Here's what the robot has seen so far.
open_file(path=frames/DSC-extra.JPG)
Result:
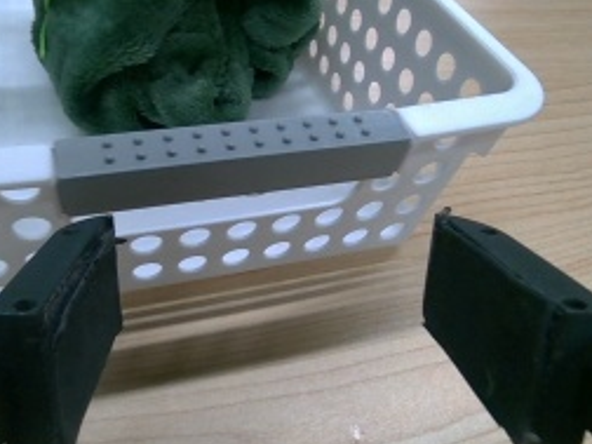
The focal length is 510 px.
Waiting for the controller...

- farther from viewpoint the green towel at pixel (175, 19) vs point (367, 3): point (367, 3)
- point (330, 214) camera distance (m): 0.16
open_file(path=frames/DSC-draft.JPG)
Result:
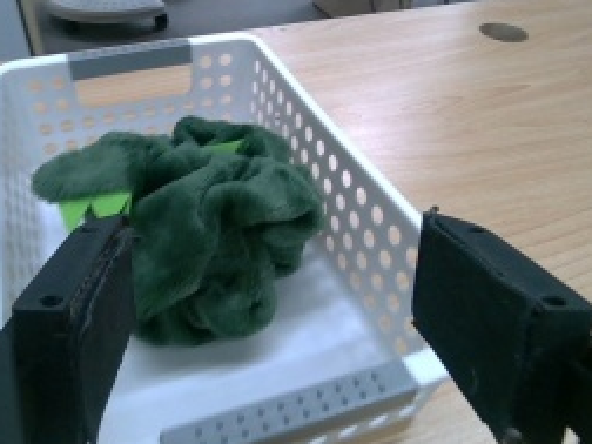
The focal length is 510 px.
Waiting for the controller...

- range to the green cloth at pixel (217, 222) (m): 0.21
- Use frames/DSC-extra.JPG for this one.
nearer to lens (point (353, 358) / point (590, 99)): point (353, 358)
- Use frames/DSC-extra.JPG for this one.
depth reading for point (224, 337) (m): 0.16
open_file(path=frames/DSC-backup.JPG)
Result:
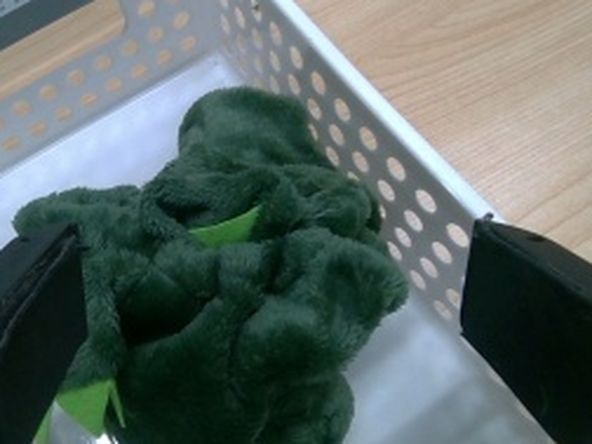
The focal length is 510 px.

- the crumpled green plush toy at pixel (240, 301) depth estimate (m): 0.13
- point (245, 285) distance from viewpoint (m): 0.13
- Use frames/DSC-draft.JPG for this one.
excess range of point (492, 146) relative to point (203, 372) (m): 0.17
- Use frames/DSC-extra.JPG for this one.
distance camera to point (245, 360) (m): 0.16
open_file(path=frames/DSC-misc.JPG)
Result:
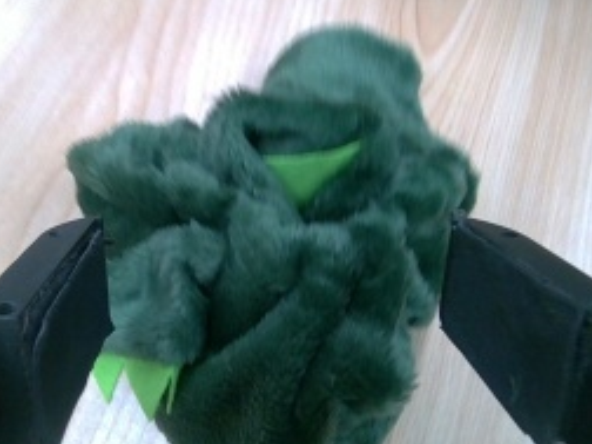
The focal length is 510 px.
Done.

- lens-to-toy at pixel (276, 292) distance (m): 0.11
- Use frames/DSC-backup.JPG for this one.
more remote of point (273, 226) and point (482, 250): point (273, 226)
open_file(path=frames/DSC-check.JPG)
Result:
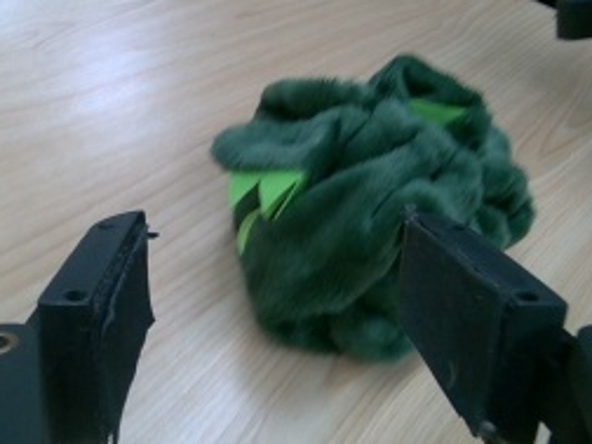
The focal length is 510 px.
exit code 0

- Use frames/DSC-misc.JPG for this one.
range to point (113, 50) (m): 0.22
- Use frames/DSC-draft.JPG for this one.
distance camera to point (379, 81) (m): 0.47
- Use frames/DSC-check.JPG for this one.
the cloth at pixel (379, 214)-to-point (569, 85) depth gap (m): 0.24
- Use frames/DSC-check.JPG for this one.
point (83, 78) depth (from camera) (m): 0.29
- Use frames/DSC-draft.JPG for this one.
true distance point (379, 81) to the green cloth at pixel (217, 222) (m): 0.31
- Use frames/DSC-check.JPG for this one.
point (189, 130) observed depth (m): 0.28
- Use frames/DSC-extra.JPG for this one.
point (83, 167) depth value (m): 0.10
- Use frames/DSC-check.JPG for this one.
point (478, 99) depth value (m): 0.20
